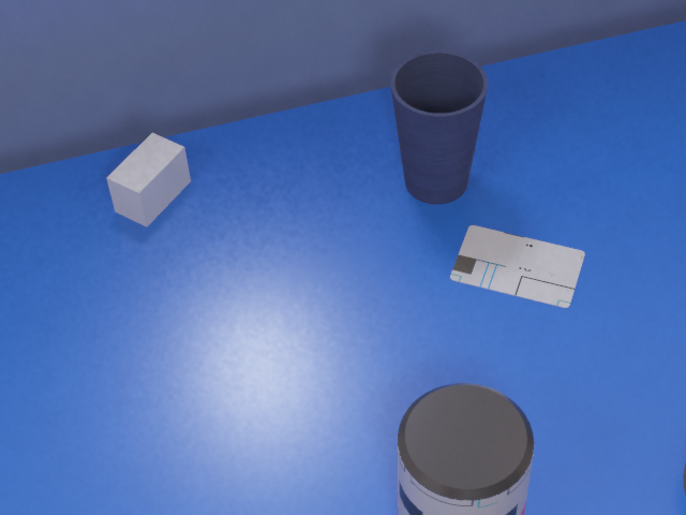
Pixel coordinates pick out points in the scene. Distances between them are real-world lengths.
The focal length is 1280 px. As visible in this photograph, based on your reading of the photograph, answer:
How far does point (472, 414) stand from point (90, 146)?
58.4 cm

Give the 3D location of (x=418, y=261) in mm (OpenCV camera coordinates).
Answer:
(54, 3, 915)

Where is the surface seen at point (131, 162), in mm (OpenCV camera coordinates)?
(-154, -69, 937)

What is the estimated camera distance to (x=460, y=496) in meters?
0.671

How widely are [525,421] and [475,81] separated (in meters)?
0.298

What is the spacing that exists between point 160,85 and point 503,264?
390 mm

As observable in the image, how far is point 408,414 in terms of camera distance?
2.302 ft

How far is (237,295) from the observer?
90.0 cm

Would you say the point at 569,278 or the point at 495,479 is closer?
the point at 495,479

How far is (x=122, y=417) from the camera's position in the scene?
838mm

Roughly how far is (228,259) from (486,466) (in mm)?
311

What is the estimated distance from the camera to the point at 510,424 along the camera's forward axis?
0.695 meters

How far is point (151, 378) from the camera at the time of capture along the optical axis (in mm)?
857

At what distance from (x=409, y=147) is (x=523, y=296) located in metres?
0.132

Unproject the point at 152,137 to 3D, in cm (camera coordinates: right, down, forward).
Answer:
(-14.1, -8.9, 95.3)

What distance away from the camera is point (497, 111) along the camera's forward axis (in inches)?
39.82

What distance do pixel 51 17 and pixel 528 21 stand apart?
17.39 inches

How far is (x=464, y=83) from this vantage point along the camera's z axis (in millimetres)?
917

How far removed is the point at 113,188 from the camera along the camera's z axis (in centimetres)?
93.3
